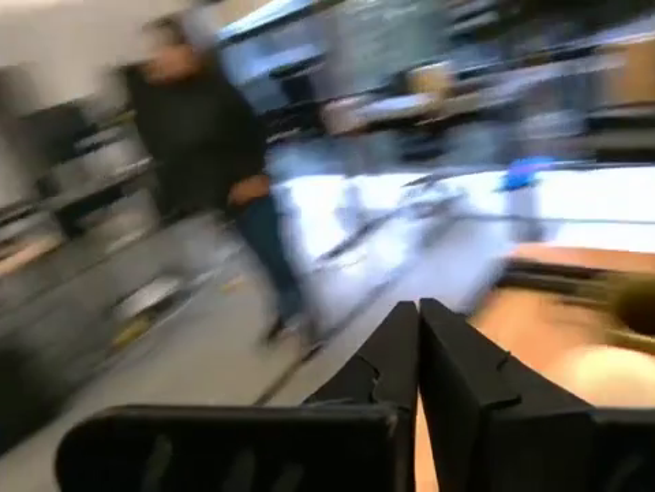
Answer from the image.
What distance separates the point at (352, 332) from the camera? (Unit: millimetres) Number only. 2435
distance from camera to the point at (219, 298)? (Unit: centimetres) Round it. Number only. 335
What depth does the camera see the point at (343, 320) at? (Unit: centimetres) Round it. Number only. 254
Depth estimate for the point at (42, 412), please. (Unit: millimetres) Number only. 2684
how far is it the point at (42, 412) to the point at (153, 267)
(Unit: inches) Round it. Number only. 51
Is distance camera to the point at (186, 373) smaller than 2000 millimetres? No
